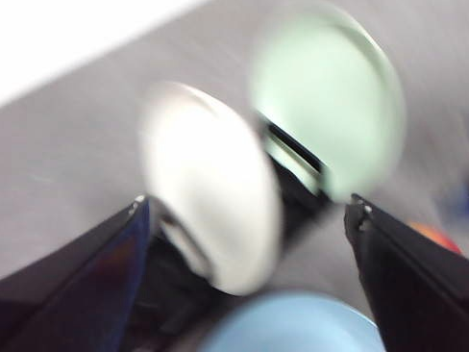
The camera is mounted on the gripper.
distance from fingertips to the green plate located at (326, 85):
369 millimeters
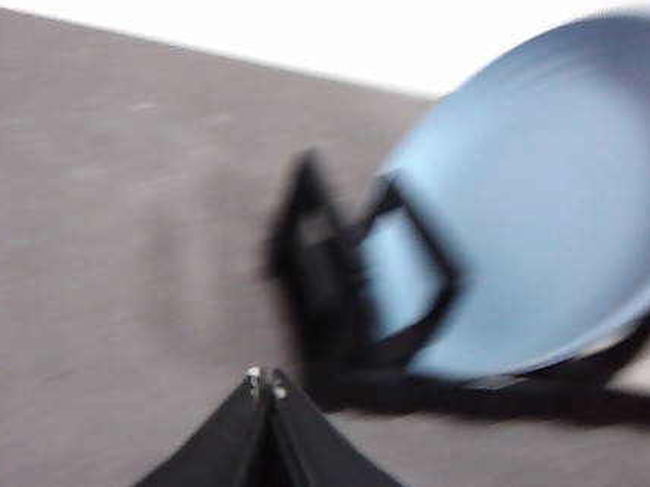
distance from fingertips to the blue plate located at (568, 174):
283 millimeters
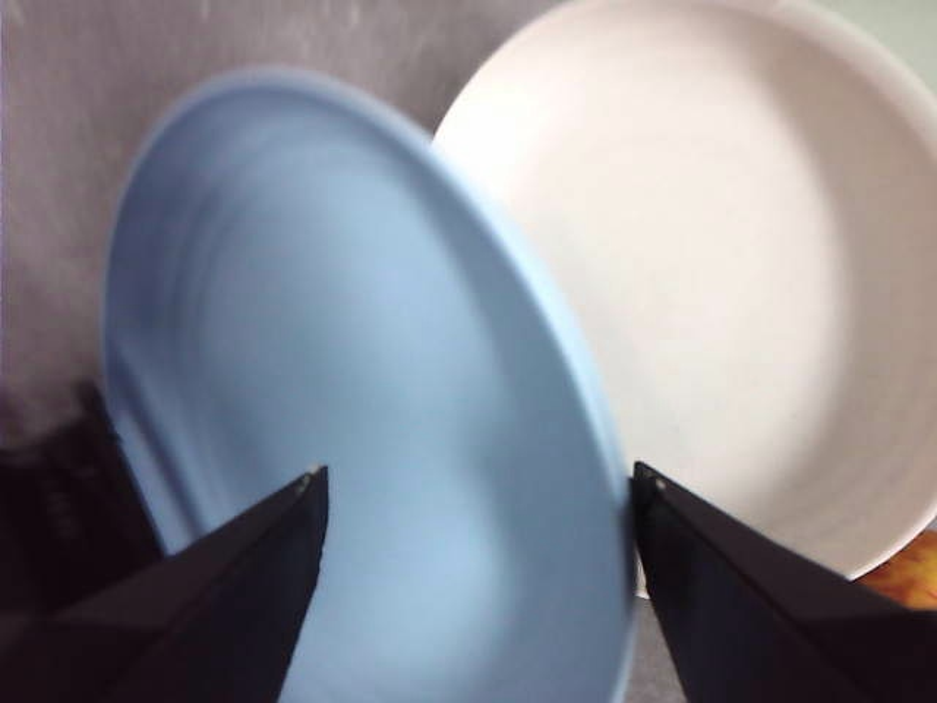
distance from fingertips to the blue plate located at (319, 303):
82 millimeters
